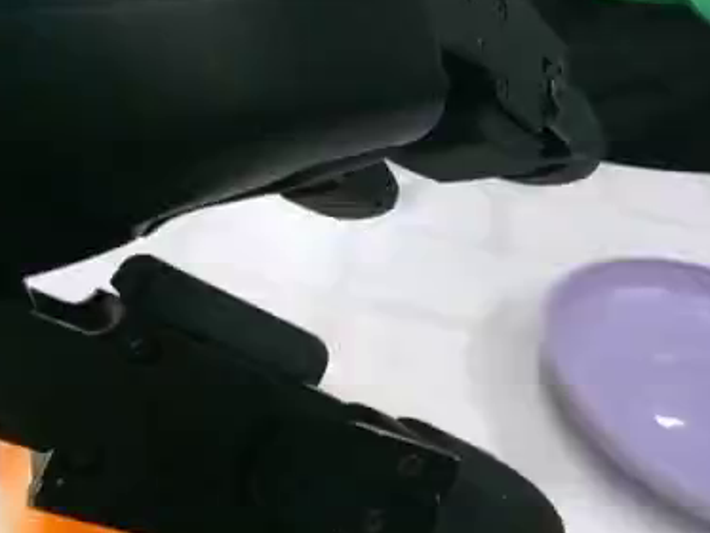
pixel (x=355, y=225) vs pixel (x=638, y=404) farther - Pixel (x=355, y=225)
distance from camera to pixel (x=379, y=286) - 41 cm
real distance pixel (x=355, y=225) to pixel (x=602, y=480) - 22 cm
